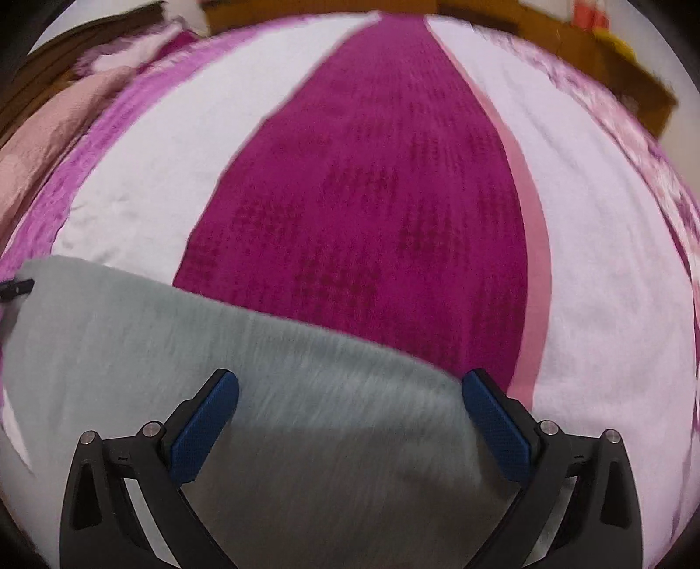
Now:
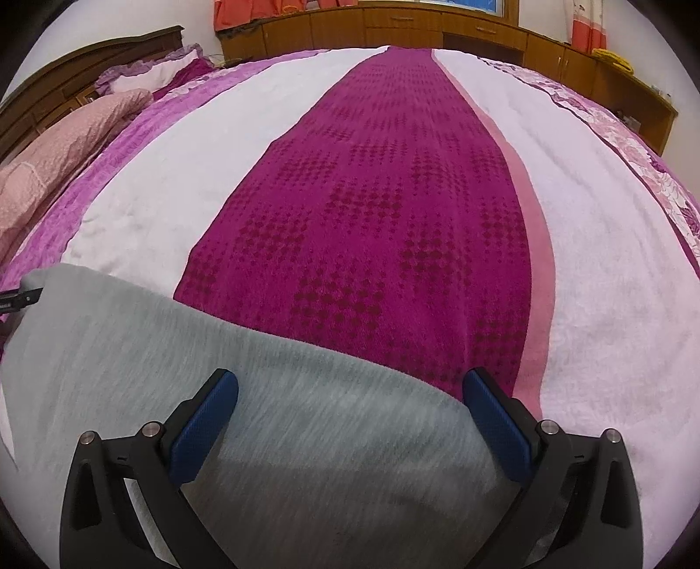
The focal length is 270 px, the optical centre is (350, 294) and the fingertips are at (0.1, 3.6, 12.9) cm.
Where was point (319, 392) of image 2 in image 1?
[325, 372]
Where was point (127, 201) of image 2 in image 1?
[116, 186]
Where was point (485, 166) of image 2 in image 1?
[482, 145]
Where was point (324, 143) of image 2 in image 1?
[318, 119]
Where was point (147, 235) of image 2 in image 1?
[141, 222]
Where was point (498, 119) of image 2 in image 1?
[494, 96]
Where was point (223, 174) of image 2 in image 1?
[215, 154]
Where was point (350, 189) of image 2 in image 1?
[346, 167]
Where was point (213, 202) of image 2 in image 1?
[207, 183]
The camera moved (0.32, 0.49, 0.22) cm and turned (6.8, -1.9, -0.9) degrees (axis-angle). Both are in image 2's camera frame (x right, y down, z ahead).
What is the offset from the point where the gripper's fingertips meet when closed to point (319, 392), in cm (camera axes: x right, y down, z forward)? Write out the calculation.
Same point in image 1: (325, 372)
Lens distortion: too large to triangulate
Estimated depth ≈ 8.2 cm
Right of the camera = (x − centre x) × depth ÷ focal length = (319 − 350) × 8.2 ÷ 270 = -0.9 cm
Down from the camera = (y − centre y) × depth ÷ focal length = (392 − 294) × 8.2 ÷ 270 = 3.0 cm
Offset = (right, down, depth) − fingertips = (-0.9, 3.0, 8.2) − (0.1, 3.6, 12.9) = (-1.0, -0.6, -4.7) cm
Between the fingers? maybe
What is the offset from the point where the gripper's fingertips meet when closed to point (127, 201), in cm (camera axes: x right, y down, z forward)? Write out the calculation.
Same point in image 1: (116, 186)
Lens distortion: too large to triangulate
Estimated depth ≈ 18.7 cm
Right of the camera ≈ -22.1 cm
Down from the camera ≈ -9.2 cm
Offset = (right, down, depth) − fingertips = (-22.1, -9.2, 18.7) − (0.1, 3.6, 12.9) = (-22.2, -12.8, 5.8) cm
Between the fingers? no
